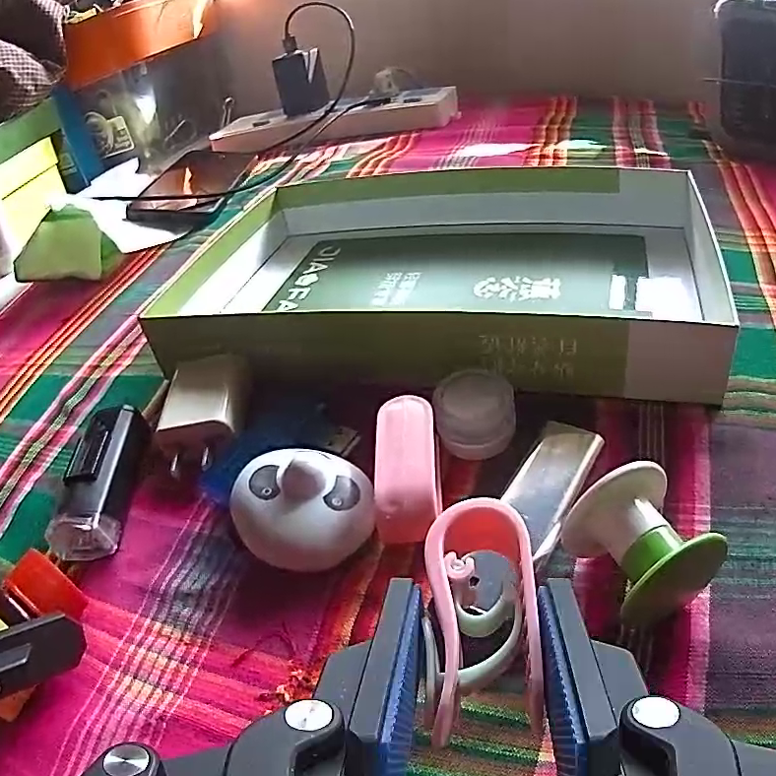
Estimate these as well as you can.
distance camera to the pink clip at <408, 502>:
0.167m.
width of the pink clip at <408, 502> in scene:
0.018m.
